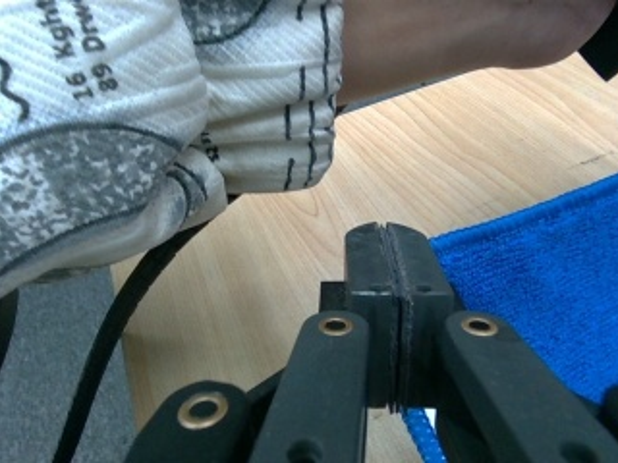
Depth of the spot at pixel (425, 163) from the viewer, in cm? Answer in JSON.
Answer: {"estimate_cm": 30.0}
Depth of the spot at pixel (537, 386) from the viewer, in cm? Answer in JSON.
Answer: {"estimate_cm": 5.3}
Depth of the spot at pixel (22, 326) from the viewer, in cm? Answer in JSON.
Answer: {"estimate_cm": 107.2}
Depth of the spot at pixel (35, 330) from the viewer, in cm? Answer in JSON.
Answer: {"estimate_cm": 105.6}
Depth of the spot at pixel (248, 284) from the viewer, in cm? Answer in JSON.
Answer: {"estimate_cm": 24.6}
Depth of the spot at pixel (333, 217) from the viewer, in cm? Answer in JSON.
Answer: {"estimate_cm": 27.4}
